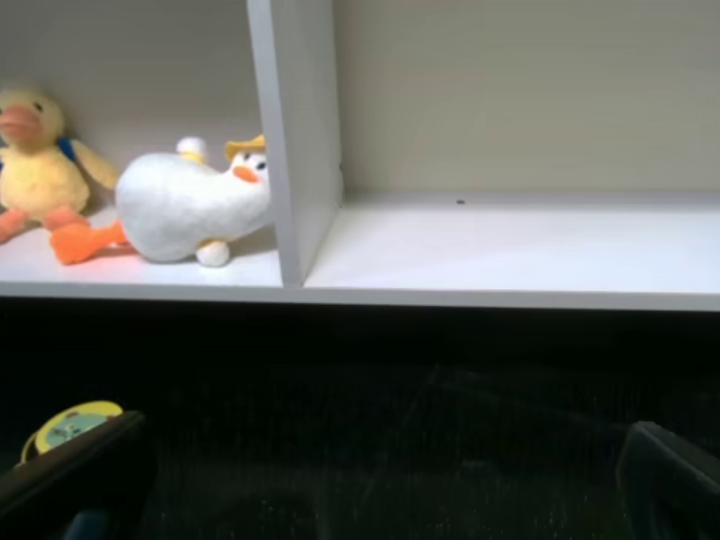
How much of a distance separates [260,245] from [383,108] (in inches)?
6.91

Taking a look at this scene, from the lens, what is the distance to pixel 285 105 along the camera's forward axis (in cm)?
28.5

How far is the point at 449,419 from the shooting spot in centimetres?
32.9

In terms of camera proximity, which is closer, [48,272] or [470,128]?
[48,272]

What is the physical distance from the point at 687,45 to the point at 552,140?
0.13 m

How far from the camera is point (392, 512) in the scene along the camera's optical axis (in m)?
0.27

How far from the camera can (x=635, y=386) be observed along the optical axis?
13.55 inches

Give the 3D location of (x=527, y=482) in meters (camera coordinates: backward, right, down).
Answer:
(-0.279, 0.098, 0.124)

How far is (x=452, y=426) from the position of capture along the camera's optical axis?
32.3 cm

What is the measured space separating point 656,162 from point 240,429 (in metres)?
0.42

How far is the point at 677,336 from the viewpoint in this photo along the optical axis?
1.289 ft

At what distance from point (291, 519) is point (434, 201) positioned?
0.29 metres

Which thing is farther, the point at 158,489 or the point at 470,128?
the point at 470,128

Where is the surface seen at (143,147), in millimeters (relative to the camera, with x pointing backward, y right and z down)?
(-475, -204, -115)

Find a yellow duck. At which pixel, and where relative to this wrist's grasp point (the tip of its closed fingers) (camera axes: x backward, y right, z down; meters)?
(26,162), offset (-0.317, -0.278, -0.119)

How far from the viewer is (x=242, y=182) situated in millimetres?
344

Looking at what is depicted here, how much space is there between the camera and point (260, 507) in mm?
278

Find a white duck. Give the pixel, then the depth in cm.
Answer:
[188,203], 34.1 cm

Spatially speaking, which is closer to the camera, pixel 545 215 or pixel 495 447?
pixel 495 447
